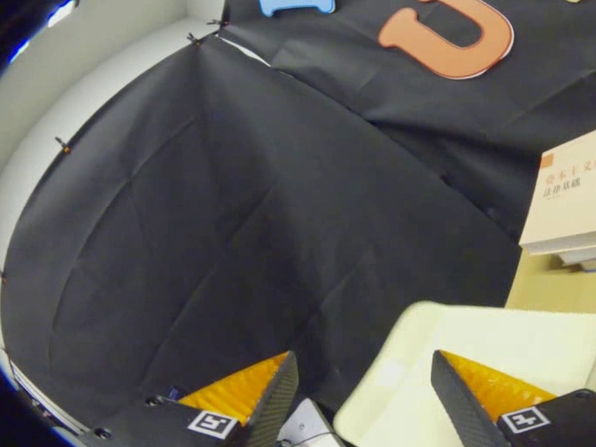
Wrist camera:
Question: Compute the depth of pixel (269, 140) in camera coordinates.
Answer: ~88.3 centimeters

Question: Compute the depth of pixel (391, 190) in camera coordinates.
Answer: ~81.4 centimeters

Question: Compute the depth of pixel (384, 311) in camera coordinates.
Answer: ~76.8 centimeters

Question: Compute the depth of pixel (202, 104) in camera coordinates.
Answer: ~96.3 centimeters

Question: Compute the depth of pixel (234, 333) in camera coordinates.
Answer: ~76.6 centimeters

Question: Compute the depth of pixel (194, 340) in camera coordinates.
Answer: ~74.0 centimeters

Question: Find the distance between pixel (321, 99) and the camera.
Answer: ~90.1 centimeters

